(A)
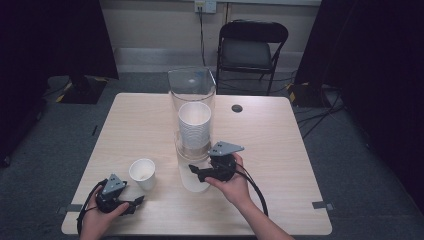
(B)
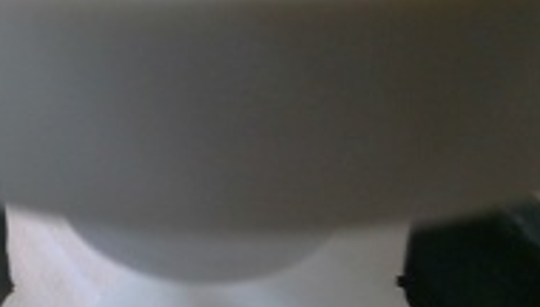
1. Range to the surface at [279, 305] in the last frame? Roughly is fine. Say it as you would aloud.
Twenty-one centimetres
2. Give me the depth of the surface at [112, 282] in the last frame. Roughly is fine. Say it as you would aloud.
Twenty-two centimetres
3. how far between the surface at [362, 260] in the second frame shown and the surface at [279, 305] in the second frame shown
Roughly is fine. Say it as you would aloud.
Four centimetres
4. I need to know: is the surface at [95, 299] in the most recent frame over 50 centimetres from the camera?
No
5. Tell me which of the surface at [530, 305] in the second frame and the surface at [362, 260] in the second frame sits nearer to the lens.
The surface at [530, 305] in the second frame
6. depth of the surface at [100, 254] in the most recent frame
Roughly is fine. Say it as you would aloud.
Twenty-three centimetres
